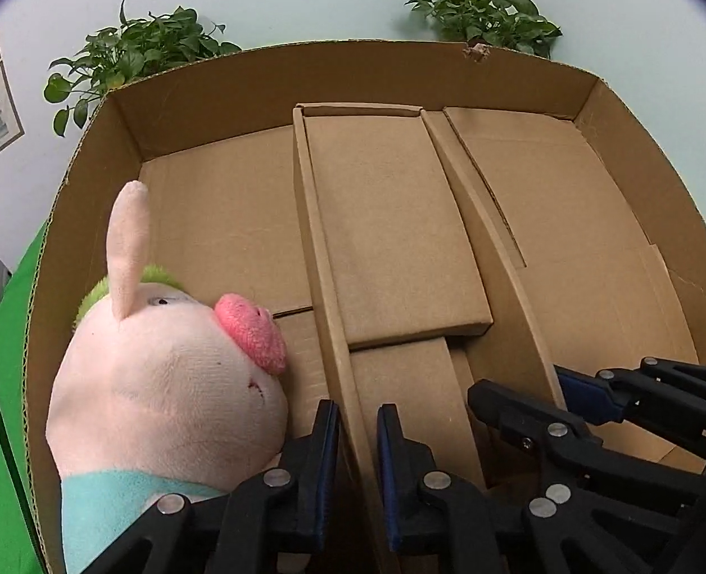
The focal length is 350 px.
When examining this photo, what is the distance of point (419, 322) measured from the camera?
5.70 inches

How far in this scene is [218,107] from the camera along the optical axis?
0.741 ft

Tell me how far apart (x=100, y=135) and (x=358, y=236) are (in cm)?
19.3

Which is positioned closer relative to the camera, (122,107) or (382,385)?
(382,385)

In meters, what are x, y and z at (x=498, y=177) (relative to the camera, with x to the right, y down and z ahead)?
(0.108, -0.084, 0.237)

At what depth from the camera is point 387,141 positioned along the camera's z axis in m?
0.186

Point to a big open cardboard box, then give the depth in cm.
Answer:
[355, 53], 21.4 cm

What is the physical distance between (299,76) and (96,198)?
0.164 m

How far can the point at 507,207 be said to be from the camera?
0.225m

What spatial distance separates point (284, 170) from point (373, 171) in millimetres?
86

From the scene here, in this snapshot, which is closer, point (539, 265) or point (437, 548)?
point (437, 548)

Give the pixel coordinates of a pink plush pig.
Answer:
(158,382)

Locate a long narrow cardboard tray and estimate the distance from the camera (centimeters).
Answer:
[394, 224], 16.4 centimeters

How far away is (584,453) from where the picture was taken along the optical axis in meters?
0.073

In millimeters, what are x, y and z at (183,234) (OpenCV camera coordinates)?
(-110, -36, 207)

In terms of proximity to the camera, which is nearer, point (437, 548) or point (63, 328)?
point (437, 548)

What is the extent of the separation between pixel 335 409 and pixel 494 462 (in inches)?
3.49

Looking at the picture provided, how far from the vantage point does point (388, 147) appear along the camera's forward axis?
0.604 feet

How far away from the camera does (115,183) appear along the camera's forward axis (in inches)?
7.76

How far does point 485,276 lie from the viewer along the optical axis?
0.155 m
